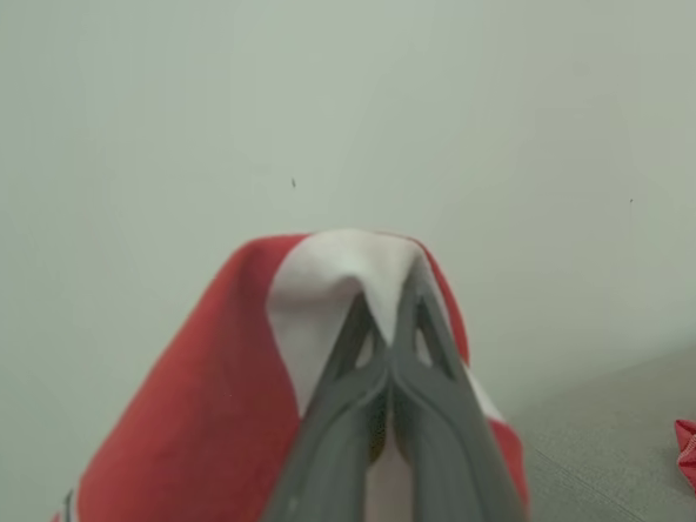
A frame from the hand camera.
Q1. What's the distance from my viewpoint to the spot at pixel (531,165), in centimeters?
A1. 74.9 centimeters.

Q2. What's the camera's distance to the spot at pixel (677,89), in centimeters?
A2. 81.4 centimeters.

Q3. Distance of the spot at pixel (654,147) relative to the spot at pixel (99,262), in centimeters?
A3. 76.6 centimeters.

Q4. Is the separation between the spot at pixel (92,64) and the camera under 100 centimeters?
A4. Yep.

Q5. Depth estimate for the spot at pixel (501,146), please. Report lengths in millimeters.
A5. 720 millimeters.

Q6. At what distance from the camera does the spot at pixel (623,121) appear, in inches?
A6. 31.0 inches.

